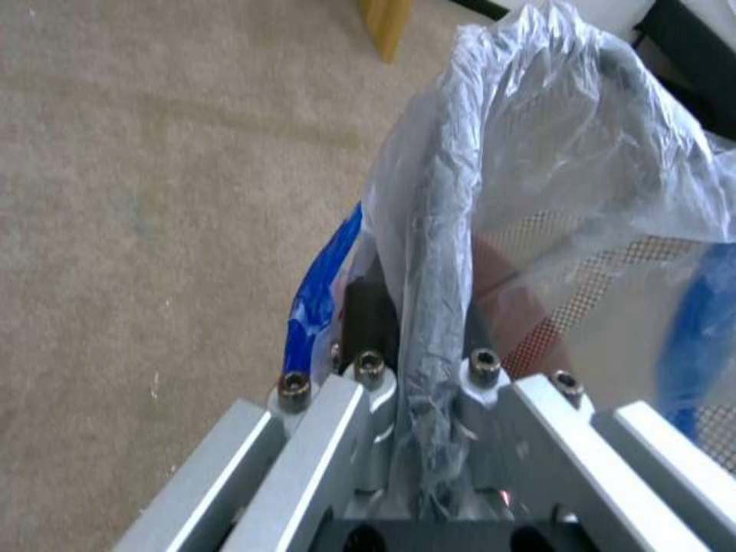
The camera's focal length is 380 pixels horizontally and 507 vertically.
depth at the spot at (x=717, y=45): 65.2 in
camera distance difference the spot at (x=629, y=273) vs the trash bin at (x=438, y=268): 3.4 in
measured depth of the spot at (x=38, y=365): 16.1 in
line length the spot at (x=717, y=45) to the trash bin at (x=438, y=268): 90.9 in
the spot at (x=704, y=84) distance from the spot at (x=629, y=273): 85.8 in
true distance the spot at (x=690, y=339) to the spot at (x=481, y=73): 6.3 in
